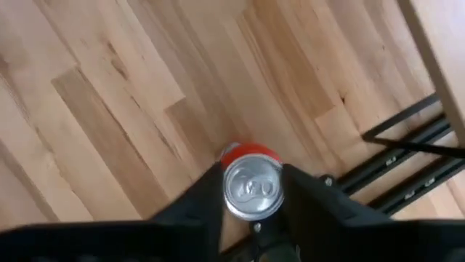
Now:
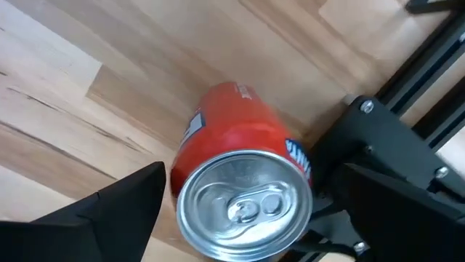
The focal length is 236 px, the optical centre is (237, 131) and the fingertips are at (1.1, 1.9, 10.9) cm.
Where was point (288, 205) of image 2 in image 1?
[274, 191]
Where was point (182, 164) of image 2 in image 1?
[227, 157]
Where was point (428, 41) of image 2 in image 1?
[371, 159]
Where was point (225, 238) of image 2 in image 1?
[239, 201]
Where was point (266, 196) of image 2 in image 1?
[266, 182]
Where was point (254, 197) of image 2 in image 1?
[260, 181]
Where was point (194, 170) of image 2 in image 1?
[236, 159]
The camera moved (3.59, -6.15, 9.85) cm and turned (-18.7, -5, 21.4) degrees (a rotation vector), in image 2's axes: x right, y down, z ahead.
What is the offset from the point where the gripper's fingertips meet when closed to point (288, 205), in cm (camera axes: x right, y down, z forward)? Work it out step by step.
Same point in image 1: (274, 191)
Lens distortion: small
Without the rotation = (274, 191) rotated by (18.7, 5, -21.4) degrees = (299, 93)
Disparity in y = 93 - 205 = -112 px
Pixels from centre = 93 - 131 = -38 px
Depth = (focal length · move down - pixels from centre · move ahead) / disparity = (236 · (-6.15) - (-38) · 9.85) / (-112) = (-1451.4 - (-374.3)) / (-112) = -1077.1 / (-112) = 9.6 cm
Right of the camera = (x - centre x) · depth / focal length = (288 - 237) · 9.6 / 236 = 2.1 cm
Down from the camera = (y - centre y) · depth / focal length = (205 - 131) · 9.6 / 236 = 3.0 cm
From the fingertips = (right, down, depth) - fingertips = (2.1, 3.0, 9.6) - (1.1, 1.9, 10.9) = (1.0, 1.1, -1.3) cm
Between the fingers? yes
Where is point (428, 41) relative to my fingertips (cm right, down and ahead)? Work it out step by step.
Same point in image 1: (371, 159)
Lens distortion: small
Without the rotation = (371, 159) rotated by (18.7, 5, -21.4) degrees = (393, 21)
Disparity in x = 393 - 428 = -35 px
Pixels from centre = 393 - 237 = 156 px
Depth = (focal length · move right - pixels from centre · move ahead) / disparity = (236 · 3.59 - 156 · 9.85) / (-35) = (847.24 - 1536.6) / (-35) = -689.36 / (-35) = 19.7 cm
Right of the camera ≈ 16.1 cm
Down from the camera ≈ -7.6 cm
From the fingertips = (right, down, depth) - fingertips = (16.1, -7.6, 19.7) - (1.1, 1.9, 10.9) = (15.0, -9.5, 8.8) cm
Between the fingers? no
